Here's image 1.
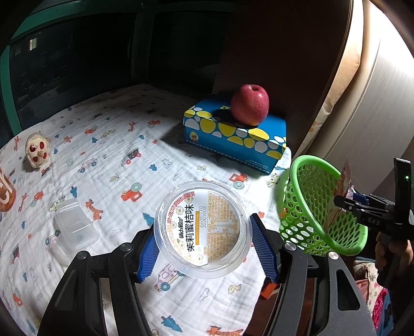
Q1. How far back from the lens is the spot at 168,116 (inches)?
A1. Roughly 18.1 in.

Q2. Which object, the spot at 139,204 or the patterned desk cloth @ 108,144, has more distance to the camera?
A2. The patterned desk cloth @ 108,144.

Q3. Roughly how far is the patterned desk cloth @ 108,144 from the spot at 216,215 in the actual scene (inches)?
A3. Roughly 13.7 in.

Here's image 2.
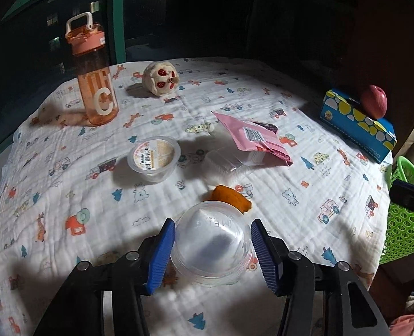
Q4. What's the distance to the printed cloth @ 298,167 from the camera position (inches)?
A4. Roughly 10.2 in.

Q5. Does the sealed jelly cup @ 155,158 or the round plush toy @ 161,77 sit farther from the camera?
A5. The round plush toy.

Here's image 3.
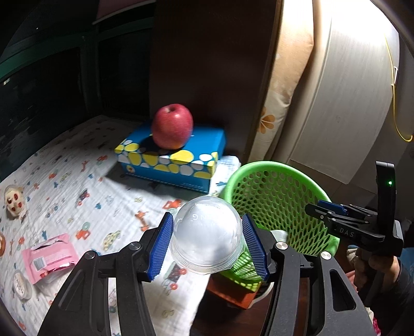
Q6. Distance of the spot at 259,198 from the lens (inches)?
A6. Roughly 16.8 in.

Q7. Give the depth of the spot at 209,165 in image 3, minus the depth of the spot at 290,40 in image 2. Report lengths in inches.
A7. -11.2 in.

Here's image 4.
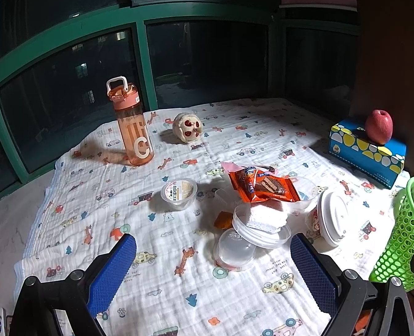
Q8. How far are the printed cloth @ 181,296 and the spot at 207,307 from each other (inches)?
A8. Roughly 1.6 in.

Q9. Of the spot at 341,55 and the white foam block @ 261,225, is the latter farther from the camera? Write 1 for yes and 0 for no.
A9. 0

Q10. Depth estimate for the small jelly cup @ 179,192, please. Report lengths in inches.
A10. Roughly 14.1 in.

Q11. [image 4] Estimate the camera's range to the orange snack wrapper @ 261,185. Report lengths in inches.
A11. Roughly 11.2 in.

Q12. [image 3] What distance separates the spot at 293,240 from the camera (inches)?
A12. Roughly 15.2 in.

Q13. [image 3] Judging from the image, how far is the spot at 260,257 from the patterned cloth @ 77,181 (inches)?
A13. Roughly 18.2 in.

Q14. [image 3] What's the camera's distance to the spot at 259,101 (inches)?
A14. Roughly 12.8 in.

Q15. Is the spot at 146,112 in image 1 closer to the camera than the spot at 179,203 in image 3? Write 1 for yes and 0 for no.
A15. 0

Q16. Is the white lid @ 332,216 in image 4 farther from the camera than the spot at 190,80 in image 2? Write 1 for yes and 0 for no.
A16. 0

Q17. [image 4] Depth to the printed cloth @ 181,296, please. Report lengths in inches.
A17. Roughly 8.4 in.

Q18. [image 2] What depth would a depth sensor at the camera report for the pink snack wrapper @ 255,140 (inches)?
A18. Roughly 8.3 in.

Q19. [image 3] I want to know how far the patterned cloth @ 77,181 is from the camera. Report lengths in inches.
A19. Roughly 13.1 in.

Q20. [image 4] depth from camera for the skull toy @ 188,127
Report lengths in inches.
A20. Roughly 20.6 in.

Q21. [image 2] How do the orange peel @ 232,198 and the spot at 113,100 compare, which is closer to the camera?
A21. The orange peel @ 232,198.

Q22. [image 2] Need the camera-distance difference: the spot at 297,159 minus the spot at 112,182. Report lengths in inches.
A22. Roughly 2.1 in.

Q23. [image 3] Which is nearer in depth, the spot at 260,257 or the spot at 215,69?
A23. The spot at 260,257.

